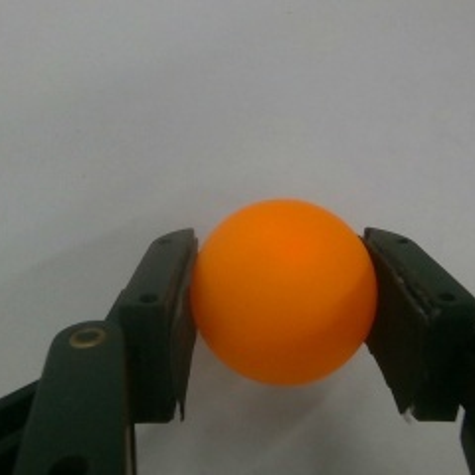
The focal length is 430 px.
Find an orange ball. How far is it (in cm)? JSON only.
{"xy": [285, 282], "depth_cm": 6.9}
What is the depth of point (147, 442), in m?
0.11
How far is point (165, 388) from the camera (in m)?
0.07
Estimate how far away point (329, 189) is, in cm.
15.5
